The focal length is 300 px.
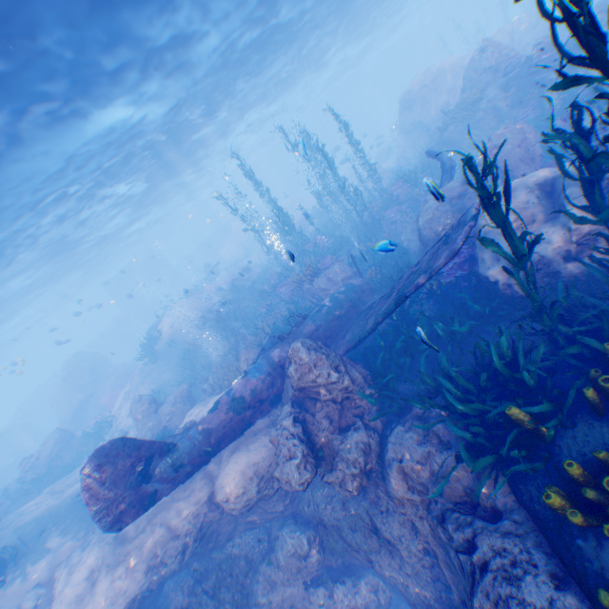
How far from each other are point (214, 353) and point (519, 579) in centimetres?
1619

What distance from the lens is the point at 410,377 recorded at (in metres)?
7.66

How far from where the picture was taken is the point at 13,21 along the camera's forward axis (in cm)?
786

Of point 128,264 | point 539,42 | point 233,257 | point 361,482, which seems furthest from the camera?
point 128,264

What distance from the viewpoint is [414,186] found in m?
17.3

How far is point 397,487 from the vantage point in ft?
19.6

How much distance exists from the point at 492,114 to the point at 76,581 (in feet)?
82.0

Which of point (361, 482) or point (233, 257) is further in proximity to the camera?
point (233, 257)

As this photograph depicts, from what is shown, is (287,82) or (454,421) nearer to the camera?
(454,421)

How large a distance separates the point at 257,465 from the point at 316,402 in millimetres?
2170

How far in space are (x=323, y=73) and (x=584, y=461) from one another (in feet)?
151

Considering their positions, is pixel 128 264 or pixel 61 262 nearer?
pixel 61 262

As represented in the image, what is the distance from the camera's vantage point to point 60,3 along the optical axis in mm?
8289

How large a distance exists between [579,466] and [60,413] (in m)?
34.7

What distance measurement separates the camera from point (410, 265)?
11422 mm

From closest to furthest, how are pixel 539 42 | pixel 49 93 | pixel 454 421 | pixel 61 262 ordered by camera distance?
pixel 454 421
pixel 49 93
pixel 539 42
pixel 61 262

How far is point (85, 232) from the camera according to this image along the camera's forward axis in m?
26.2

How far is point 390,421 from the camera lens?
302 inches

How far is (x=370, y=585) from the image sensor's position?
27.3 ft

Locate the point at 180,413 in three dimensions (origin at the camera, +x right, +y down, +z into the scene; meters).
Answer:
(-6.09, 5.34, 14.92)

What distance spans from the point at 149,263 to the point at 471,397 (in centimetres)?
5099

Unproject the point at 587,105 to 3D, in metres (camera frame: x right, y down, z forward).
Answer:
(10.81, -7.62, 11.63)

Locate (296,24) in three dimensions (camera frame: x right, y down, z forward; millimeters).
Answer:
(-533, -18478, 20078)
